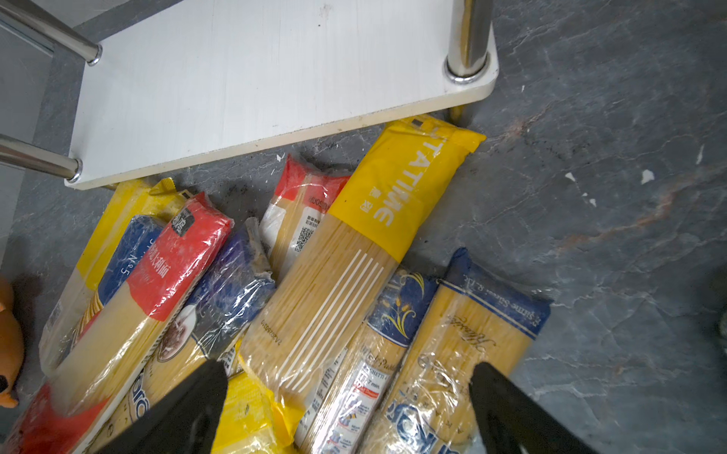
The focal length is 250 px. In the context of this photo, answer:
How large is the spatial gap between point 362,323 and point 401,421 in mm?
72

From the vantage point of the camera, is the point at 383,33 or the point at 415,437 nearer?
the point at 415,437

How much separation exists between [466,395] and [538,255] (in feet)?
0.39

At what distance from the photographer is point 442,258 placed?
0.23m

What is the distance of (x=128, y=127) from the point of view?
305 millimetres

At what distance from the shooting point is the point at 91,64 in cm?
35.2

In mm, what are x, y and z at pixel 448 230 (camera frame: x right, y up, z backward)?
(92, -3, -232)

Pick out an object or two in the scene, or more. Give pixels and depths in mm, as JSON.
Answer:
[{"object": "yellow-ended packet", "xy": [354, 275], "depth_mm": 198}]

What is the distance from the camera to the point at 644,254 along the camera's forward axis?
0.612 feet

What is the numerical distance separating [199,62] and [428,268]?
1.044 feet

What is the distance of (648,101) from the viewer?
20.1cm

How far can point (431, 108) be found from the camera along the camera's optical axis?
0.20 metres

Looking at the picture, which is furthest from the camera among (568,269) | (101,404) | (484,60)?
(101,404)

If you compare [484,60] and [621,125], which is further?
[621,125]

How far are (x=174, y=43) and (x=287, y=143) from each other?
205 mm

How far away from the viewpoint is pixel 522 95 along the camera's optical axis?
230mm

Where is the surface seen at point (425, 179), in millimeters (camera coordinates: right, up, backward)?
(63, 36, -207)

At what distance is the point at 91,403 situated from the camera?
0.743 ft
